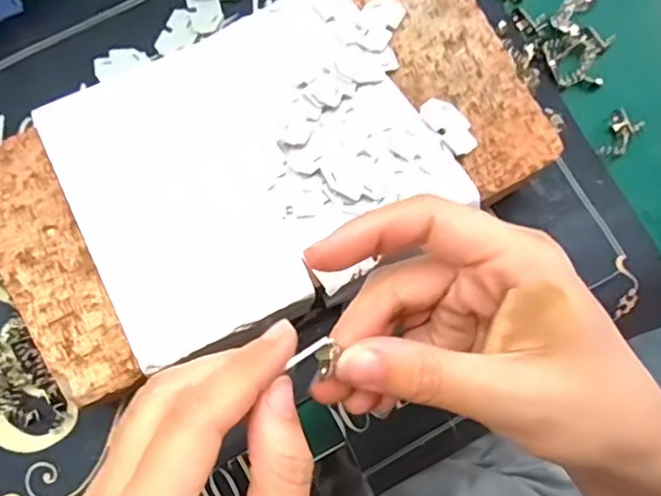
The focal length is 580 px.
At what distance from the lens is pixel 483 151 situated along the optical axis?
0.249 m

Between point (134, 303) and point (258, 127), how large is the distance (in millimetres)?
85

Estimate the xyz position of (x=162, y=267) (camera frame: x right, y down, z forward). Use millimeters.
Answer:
(-66, 8, 221)

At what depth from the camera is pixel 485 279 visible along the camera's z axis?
0.618 ft

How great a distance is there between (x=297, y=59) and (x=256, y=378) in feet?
0.452

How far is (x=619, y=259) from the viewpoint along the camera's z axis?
297mm

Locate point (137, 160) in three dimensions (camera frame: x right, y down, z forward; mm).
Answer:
(-78, -35, 230)

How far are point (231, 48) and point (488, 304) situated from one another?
0.482 ft

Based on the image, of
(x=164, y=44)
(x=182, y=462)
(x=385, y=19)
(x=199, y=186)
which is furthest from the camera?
(x=164, y=44)

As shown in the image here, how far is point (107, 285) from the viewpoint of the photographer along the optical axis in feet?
0.705

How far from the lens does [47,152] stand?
0.224 meters

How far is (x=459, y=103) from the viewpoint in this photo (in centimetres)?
25.2

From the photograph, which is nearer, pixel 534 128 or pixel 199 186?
pixel 199 186

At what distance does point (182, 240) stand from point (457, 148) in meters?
0.116

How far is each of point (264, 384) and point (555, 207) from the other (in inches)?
7.51

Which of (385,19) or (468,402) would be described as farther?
(385,19)

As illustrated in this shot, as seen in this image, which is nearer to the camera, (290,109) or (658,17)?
(290,109)

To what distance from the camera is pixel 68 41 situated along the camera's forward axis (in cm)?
28.5

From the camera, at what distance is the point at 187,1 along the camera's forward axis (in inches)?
11.53

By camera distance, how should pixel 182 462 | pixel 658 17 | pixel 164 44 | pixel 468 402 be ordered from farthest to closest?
pixel 658 17, pixel 164 44, pixel 468 402, pixel 182 462

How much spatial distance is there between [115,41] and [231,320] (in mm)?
158

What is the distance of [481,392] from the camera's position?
17.9 cm

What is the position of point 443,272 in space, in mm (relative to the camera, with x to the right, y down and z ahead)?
(37, 9, 199)
